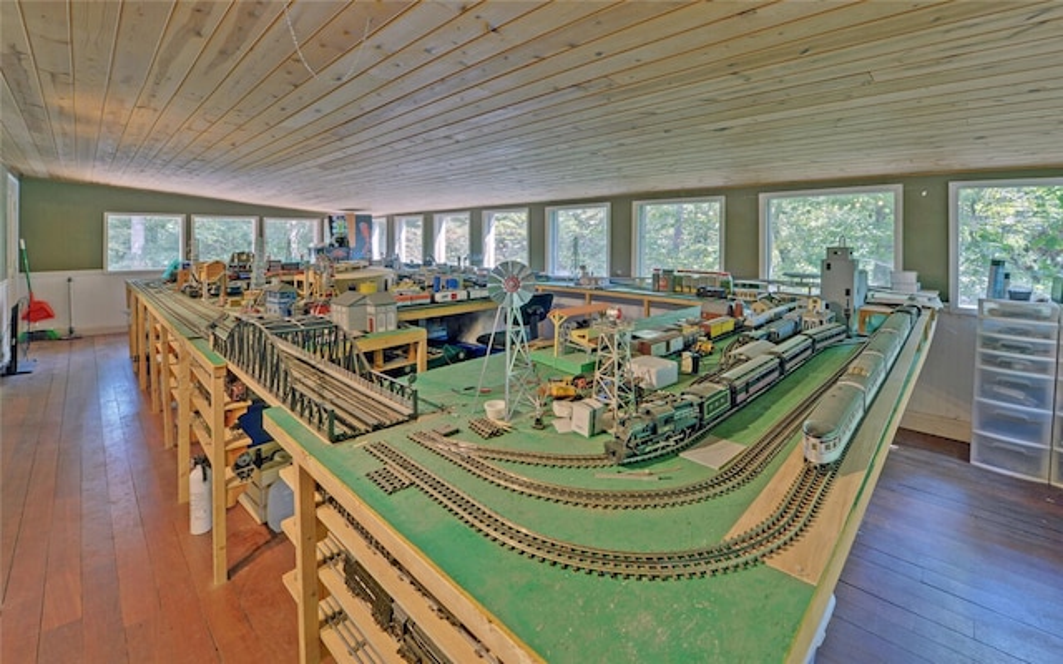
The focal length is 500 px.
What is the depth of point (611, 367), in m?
1.540
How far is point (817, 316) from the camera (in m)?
2.840
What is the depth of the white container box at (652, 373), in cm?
185.9
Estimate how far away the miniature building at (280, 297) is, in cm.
328.7
